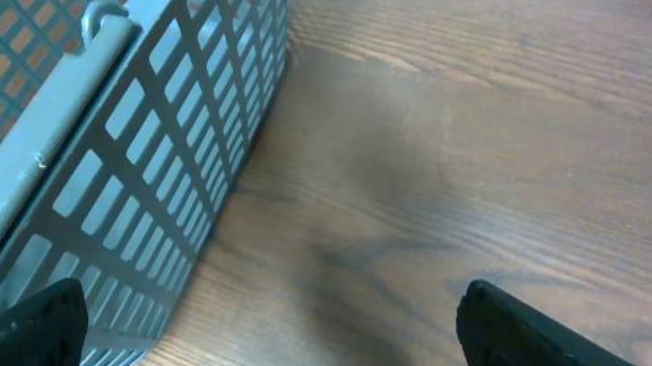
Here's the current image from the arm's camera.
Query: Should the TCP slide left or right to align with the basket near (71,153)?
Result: Left
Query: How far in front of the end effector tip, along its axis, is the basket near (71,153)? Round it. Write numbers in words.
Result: Four centimetres
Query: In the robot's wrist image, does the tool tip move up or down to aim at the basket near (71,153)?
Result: Up
